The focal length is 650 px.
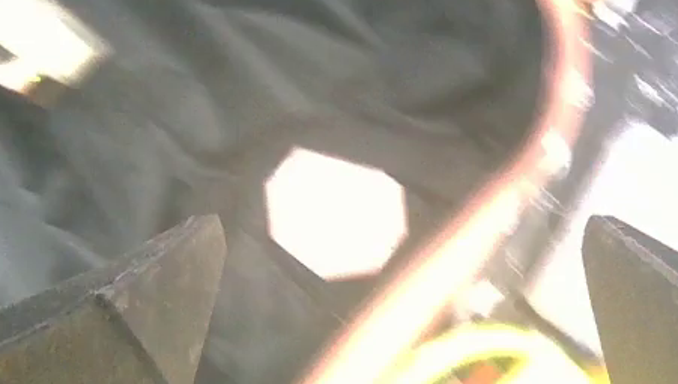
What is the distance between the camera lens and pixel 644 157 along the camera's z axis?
39.1cm

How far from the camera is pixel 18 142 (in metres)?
0.360

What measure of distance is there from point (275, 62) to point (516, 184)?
0.165m

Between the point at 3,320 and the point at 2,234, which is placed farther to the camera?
the point at 2,234

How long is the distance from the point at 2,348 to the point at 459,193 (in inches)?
10.50

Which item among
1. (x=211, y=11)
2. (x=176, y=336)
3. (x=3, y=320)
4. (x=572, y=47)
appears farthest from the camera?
(x=211, y=11)

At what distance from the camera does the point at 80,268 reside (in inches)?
14.12

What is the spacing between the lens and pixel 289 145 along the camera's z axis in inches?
13.54

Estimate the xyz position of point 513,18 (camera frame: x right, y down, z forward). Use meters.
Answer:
(0.098, -0.097, 0.351)

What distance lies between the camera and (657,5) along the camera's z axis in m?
0.432

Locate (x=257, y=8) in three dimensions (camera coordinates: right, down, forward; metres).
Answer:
(-0.047, -0.109, 0.388)

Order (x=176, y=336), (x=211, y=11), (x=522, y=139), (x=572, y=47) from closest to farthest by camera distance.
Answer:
(x=176, y=336) → (x=572, y=47) → (x=522, y=139) → (x=211, y=11)

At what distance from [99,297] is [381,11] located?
321mm

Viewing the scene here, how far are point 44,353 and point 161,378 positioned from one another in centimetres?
3.9

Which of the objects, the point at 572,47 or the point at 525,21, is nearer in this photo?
the point at 572,47

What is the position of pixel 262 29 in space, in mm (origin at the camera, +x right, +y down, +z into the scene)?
(-44, -96, 387)

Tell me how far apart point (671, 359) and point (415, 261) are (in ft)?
0.753

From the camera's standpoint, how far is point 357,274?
337 millimetres

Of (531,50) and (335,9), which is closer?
(531,50)

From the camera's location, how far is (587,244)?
0.467 feet

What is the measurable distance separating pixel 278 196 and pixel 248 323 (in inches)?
2.76

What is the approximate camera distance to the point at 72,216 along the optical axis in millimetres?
360

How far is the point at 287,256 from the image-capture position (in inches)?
13.97
